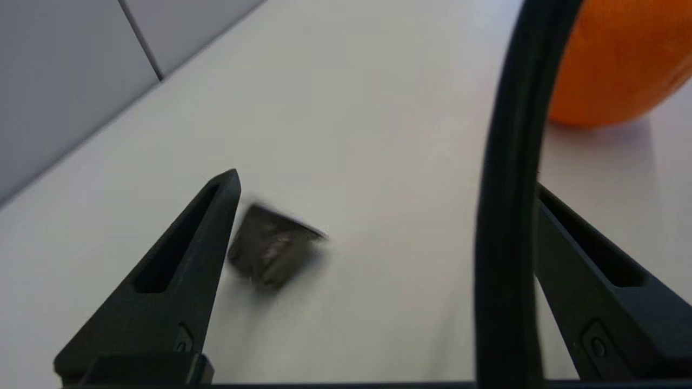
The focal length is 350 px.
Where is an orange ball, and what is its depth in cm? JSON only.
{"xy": [621, 59], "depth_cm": 14.4}
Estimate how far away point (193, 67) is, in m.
0.243
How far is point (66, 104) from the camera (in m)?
0.185
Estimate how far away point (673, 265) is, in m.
0.138
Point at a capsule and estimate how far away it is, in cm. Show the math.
Position in the image: (272, 249)
Edges: (256, 290), (289, 217)
Apparent size = sqrt((289 - 256)^2 + (290 - 217)^2) = 80 px
True size: about 3.3 cm
Depth = focal length * true size / apparent size = 350 * 3.3 / 80 = 14.4 cm
